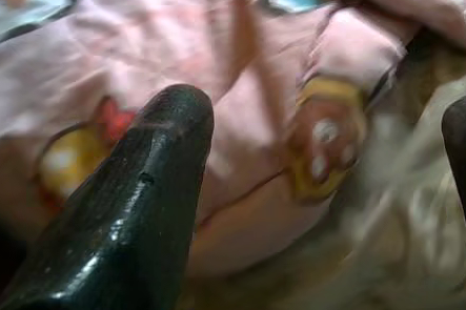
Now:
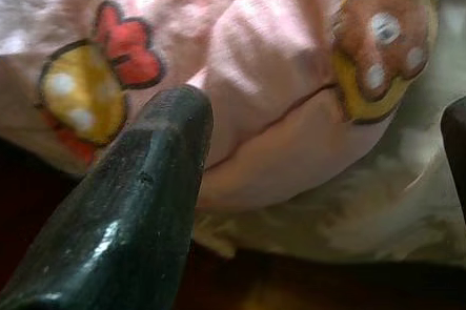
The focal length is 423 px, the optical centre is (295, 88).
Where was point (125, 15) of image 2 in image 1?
[122, 107]
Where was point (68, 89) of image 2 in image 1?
[65, 165]
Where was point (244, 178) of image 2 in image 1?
[212, 246]
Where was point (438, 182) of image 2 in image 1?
[370, 256]
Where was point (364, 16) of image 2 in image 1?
[311, 122]
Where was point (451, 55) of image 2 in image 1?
[379, 152]
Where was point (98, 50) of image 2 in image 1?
[95, 134]
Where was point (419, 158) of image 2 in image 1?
[353, 234]
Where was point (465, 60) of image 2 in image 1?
[389, 157]
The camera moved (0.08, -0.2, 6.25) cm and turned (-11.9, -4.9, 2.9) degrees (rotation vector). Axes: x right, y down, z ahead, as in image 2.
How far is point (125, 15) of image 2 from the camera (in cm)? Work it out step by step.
In image 1: (122, 107)
Lens distortion: small
Corrected for the turn = (122, 107) rotated by (11.9, 4.9, -2.9) degrees = (160, 27)
Shift in x = 160 - 125 = 35 px
Pixels from centre = 160 - 295 = -135 px
Depth = (focal length * move right - pixels from centre * move ahead) / shift = (423 * 0.08 - (-135) * 6.25) / 35 = (33.84 - (-843.75)) / 35 = 877.59 / 35 = 25.1 cm
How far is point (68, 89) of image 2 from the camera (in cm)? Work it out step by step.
In image 1: (65, 165)
Lens distortion: small
Corrected for the turn = (65, 165) rotated by (11.9, 4.9, -2.9) degrees = (115, 85)
Shift in x = 115 - 68 = 47 px
Pixels from centre = 115 - 295 = -180 px
Depth = (focal length * move right - pixels from centre * move ahead) / shift = (423 * 0.08 - (-180) * 6.25) / 47 = (33.84 - (-1125)) / 47 = 1158.84 / 47 = 24.7 cm
